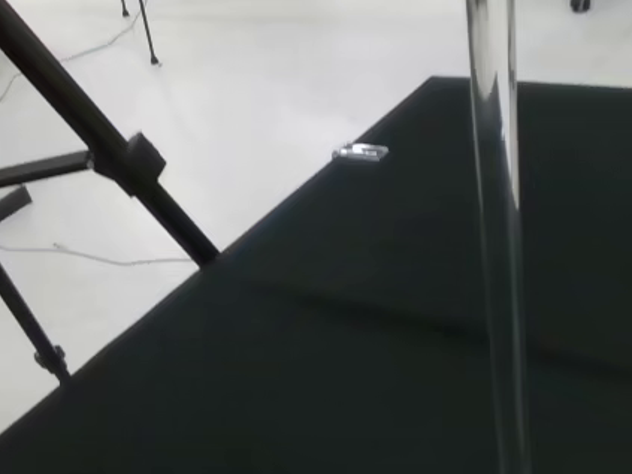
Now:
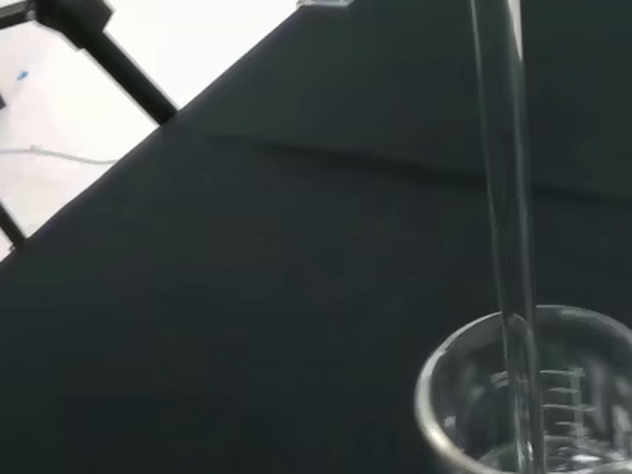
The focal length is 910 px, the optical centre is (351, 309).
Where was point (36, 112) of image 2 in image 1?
[62, 212]
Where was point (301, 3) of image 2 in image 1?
[335, 154]
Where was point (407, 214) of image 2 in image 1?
[432, 372]
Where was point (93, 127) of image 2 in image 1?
[116, 229]
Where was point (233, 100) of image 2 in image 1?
[270, 247]
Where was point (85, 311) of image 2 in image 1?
[126, 452]
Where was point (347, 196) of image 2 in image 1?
[376, 350]
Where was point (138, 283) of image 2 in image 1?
[176, 426]
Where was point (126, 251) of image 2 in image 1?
[165, 393]
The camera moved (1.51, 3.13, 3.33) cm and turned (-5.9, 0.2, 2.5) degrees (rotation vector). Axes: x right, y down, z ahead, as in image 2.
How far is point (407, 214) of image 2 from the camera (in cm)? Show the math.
In image 1: (432, 372)
Lens distortion: small
Without the rotation = (432, 372) rotated by (5.9, -0.2, -2.5) degrees = (429, 275)
Shift in y = 275 - 214 = 61 px
Pixels from centre = 275 - 309 = -34 px
Depth = (focal length * move down - pixels from centre * move ahead) / shift = (910 * 3.13 - (-34) * 3.33) / 61 = (2848.3 - (-113.22)) / 61 = 2961.52 / 61 = 48.5 cm
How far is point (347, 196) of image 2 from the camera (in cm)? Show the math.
In image 1: (376, 350)
Lens distortion: small
Without the rotation = (376, 350) rotated by (5.9, -0.2, -2.5) degrees = (373, 255)
Shift in y = 255 - 196 = 59 px
Pixels from centre = 255 - 309 = -54 px
Depth = (focal length * move down - pixels from centre * move ahead) / shift = (910 * 3.13 - (-54) * 3.33) / 59 = (2848.3 - (-179.82)) / 59 = 3028.12 / 59 = 51.3 cm
